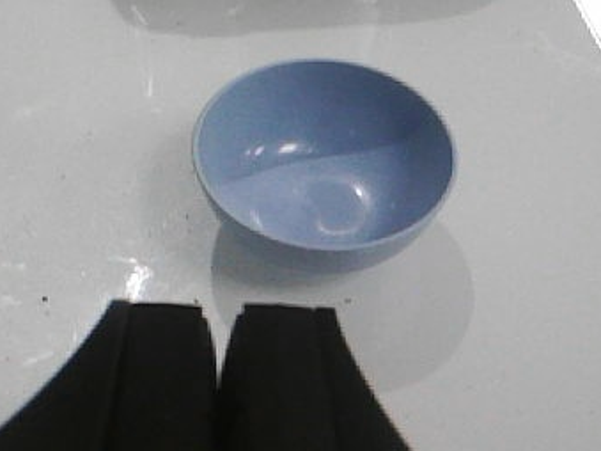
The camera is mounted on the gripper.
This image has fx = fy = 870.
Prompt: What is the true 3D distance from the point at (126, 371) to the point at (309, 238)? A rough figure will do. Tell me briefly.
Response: Somewhere around 15 inches.

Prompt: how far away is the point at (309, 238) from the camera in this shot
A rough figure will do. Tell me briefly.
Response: The camera is 19 inches from the point at (309, 238).

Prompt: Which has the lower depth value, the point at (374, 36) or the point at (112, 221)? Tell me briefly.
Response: It looks like the point at (112, 221) is nearer.

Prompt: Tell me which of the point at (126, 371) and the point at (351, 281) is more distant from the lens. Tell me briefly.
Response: The point at (351, 281) is the farther one.

